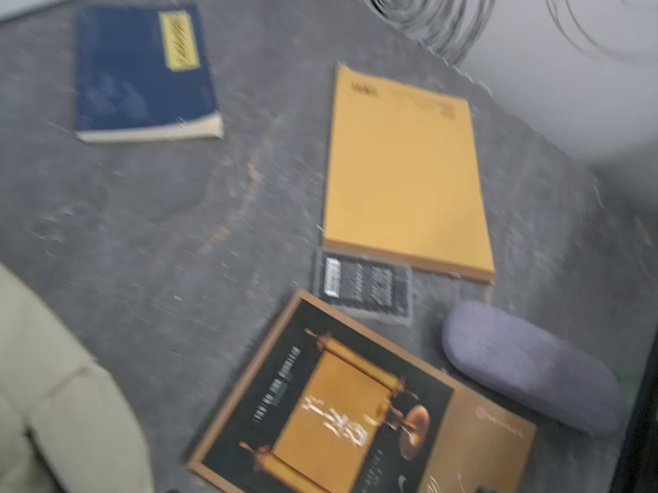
> Do you think the lavender pencil case @ (x=534, y=366) is too wide for the gripper fingers if they open to 8cm?
(A) Yes
(B) No
B
> Is the lavender pencil case @ (x=534, y=366) on the right-hand or left-hand side of the dark brown scroll book in this picture?
(A) left
(B) right
B
> Horizontal position check: is the lavender pencil case @ (x=534, y=366) right or left of the small dark packet in the image?
(A) left
(B) right
B
